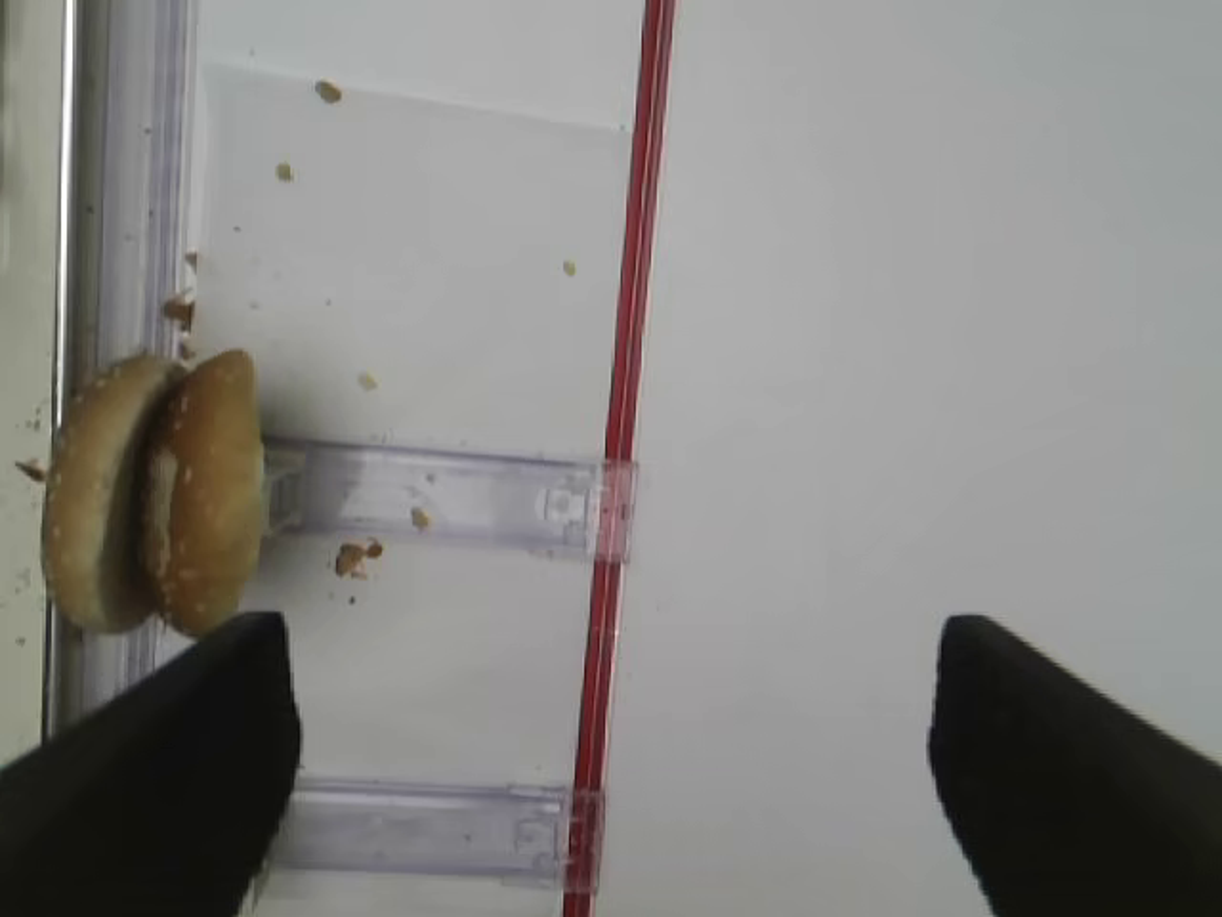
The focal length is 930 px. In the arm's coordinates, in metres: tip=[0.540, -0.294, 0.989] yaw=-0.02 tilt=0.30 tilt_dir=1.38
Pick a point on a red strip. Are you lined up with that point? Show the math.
Red strip: at (625, 428)
Where the gripper would land: (579, 469)
Offset right in the image ≈ 0.017 m
Offset up in the image ≈ 0.015 m
Image right, in the arm's axes = (cos(yaw), sin(yaw)) = (cos(-0.02), sin(-0.02)) = (1.000, -0.020)
Image up, in the arm's axes = (-sin(yaw), cos(yaw)) = (0.020, 1.000)
Move = offset right × image right + offset up × image up = 0.017 × (1.000, -0.020) + 0.015 × (0.020, 1.000) = (0.017, 0.015) m
Target = tip + move = (0.540, -0.294) + (0.017, 0.015) = (0.557, -0.279) m
Length of the move = √(0.017² + 0.015²) = 0.023 m
Lined up (within 0.02 m)? 0.023 ≥ 0.02, so no
